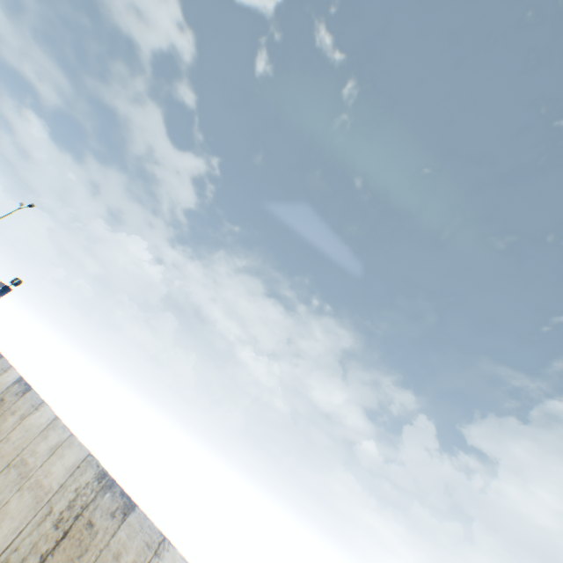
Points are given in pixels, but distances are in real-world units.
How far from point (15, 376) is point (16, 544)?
6893 millimetres

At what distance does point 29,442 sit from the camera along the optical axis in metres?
9.20

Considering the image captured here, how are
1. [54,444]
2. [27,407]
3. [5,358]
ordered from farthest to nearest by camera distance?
[5,358]
[27,407]
[54,444]

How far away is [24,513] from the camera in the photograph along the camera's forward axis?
7598 mm

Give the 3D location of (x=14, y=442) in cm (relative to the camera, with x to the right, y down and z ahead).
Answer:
(-885, 535, 933)

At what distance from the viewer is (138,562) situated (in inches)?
244

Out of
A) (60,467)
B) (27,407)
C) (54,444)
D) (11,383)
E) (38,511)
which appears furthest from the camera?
(11,383)

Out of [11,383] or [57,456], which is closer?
[57,456]

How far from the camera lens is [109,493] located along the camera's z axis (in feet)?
24.3

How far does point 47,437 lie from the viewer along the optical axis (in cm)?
915

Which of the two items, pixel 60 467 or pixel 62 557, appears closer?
pixel 62 557

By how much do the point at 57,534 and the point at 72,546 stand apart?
639 millimetres

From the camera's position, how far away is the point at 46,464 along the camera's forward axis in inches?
334

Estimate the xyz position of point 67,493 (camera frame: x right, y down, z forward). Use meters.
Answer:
(-5.86, 5.79, 7.70)

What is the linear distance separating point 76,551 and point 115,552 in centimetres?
108

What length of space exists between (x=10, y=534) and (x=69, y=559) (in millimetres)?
2205

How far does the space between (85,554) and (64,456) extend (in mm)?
2972

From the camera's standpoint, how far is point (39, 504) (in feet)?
25.2

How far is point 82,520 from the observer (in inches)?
280

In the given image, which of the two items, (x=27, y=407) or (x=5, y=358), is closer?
(x=27, y=407)

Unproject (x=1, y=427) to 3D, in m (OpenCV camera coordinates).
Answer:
(-9.91, 5.15, 9.96)

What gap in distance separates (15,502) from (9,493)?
491 mm

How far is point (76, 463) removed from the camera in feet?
27.1
